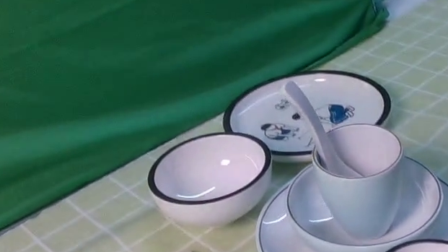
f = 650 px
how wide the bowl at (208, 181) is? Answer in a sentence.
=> Measured across, the bowl at (208, 181) comes to 11.2 cm.
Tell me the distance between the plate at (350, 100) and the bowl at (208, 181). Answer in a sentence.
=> The plate at (350, 100) and the bowl at (208, 181) sit about 22.1 cm from each other.
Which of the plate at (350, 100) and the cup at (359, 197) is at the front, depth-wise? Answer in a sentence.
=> Checking the plate at (350, 100) against the cup at (359, 197), the one with less depth is the cup.
